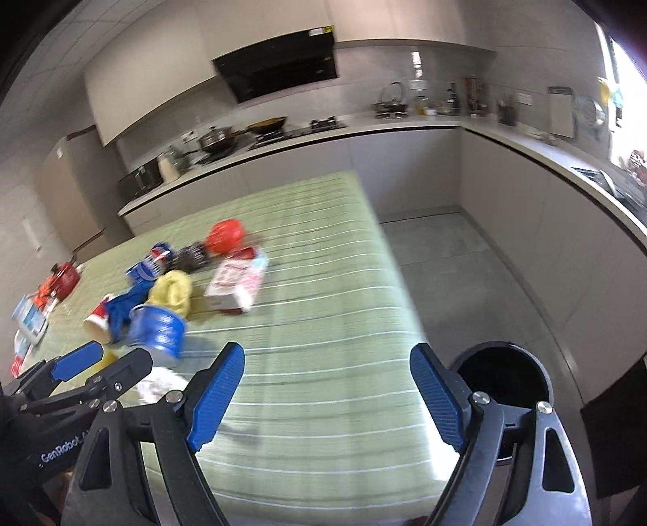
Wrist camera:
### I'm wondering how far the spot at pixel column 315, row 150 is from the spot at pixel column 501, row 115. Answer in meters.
1.54

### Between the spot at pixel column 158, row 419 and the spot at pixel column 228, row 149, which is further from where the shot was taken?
spot at pixel column 228, row 149

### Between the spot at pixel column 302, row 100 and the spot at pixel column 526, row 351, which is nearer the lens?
spot at pixel column 526, row 351

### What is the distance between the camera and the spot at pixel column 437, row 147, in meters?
1.48

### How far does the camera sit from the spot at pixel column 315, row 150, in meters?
1.51

